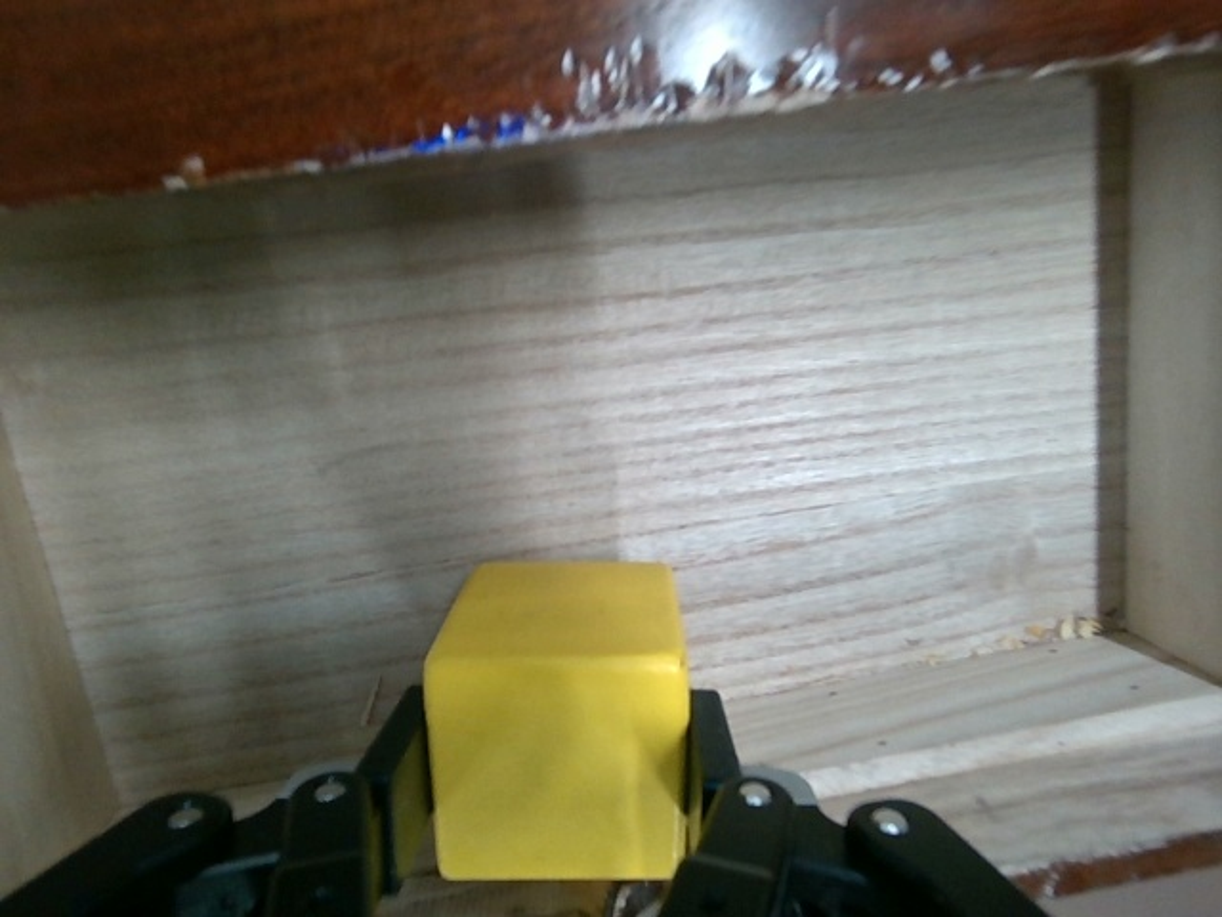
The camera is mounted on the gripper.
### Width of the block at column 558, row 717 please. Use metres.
~0.049 m

